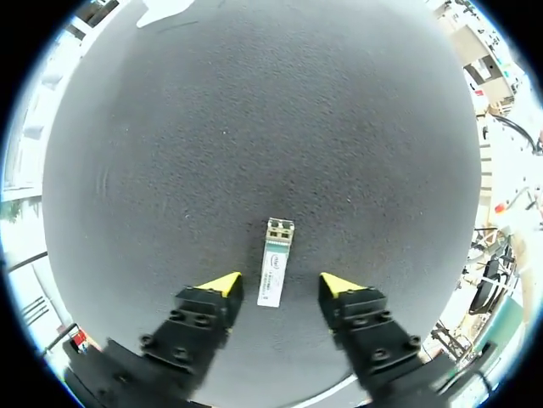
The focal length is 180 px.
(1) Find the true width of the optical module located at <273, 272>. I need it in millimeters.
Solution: 13 millimeters wide.
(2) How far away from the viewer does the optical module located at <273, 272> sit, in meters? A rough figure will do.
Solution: The optical module located at <273, 272> sits about 0.10 meters away.
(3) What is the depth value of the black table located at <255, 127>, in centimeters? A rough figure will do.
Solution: Depth: 10 centimeters.
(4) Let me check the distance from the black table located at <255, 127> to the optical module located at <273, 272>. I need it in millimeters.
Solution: Just about 85 millimeters.
